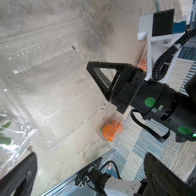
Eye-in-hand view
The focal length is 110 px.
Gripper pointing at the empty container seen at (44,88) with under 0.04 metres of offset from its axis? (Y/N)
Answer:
N
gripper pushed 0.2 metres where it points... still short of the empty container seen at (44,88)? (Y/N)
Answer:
N
